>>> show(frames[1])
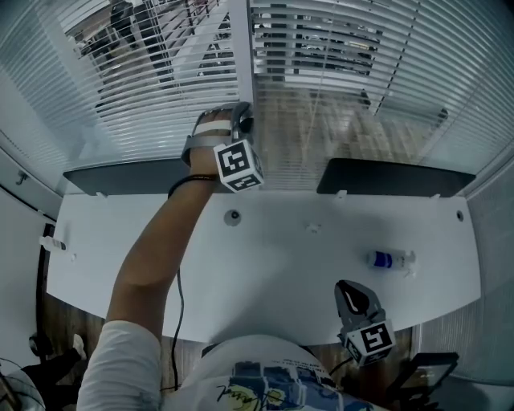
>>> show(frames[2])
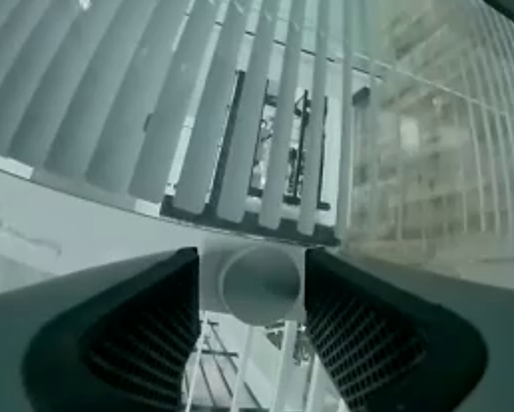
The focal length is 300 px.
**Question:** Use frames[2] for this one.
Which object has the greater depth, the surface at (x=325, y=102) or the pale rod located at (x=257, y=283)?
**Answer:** The surface at (x=325, y=102)

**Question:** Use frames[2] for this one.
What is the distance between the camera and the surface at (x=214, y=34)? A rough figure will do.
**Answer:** About 0.17m

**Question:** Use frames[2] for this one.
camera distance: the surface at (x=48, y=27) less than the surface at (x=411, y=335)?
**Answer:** No

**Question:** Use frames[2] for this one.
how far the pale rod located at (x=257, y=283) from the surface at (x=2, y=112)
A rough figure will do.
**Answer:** About 0.15m

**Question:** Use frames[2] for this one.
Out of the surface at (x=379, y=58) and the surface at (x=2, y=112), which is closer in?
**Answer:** The surface at (x=2, y=112)

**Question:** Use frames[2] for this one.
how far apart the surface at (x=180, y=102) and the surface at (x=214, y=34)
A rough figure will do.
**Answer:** About 0.05m

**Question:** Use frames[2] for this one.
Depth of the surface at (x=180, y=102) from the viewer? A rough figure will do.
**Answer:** About 0.16m

